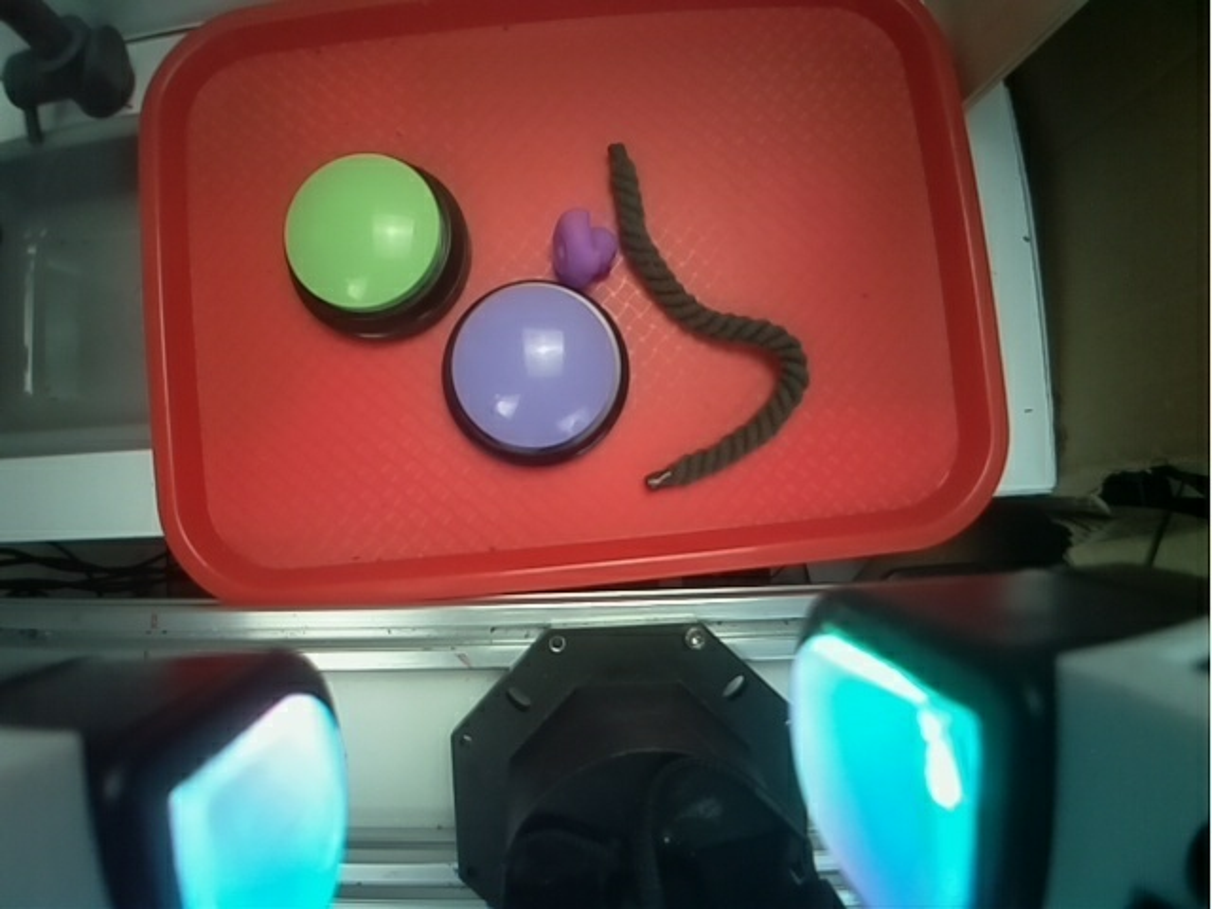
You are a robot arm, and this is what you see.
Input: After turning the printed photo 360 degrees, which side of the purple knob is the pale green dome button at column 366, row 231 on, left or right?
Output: left
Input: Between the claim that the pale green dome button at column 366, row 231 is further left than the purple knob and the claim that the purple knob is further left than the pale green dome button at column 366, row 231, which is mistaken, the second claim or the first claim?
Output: the second claim
